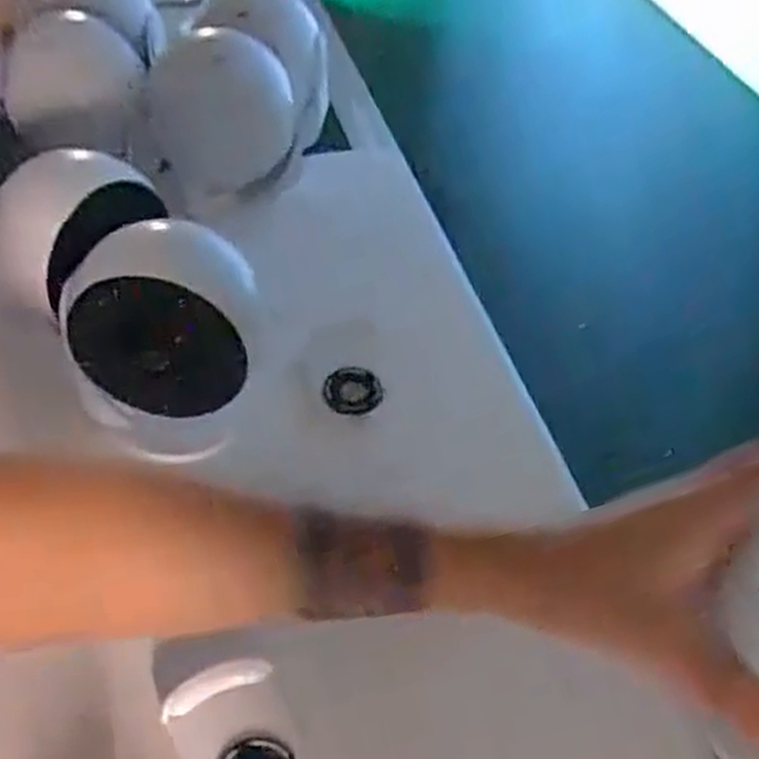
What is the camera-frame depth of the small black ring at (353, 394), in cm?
63.1
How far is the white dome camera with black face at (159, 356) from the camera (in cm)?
55.1
